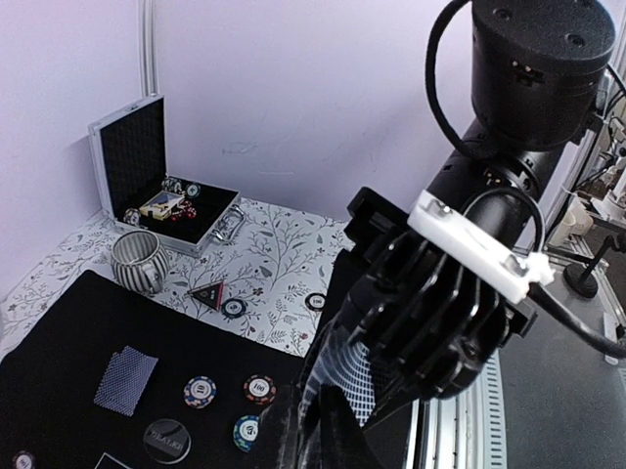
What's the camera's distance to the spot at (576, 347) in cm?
49.2
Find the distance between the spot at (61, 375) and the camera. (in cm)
36.0
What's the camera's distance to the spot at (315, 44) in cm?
60.2
